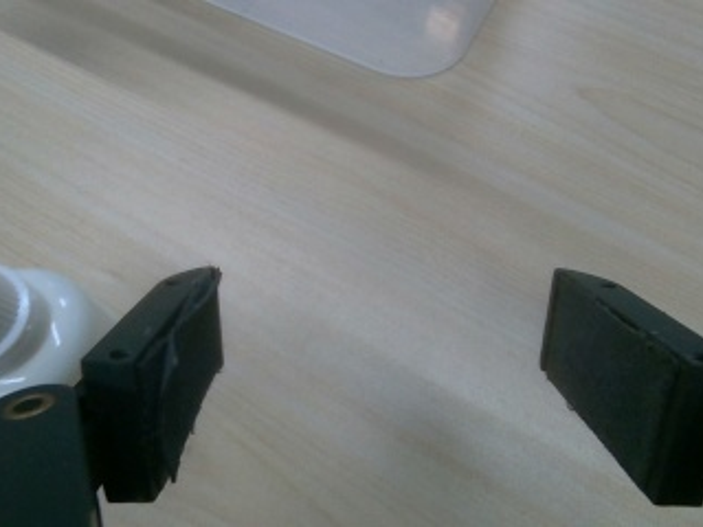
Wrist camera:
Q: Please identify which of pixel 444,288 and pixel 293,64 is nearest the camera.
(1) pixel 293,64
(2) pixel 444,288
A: (2)
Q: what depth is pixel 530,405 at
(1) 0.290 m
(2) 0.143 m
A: (2)
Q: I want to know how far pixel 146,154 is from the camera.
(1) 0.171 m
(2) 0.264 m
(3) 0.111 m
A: (1)
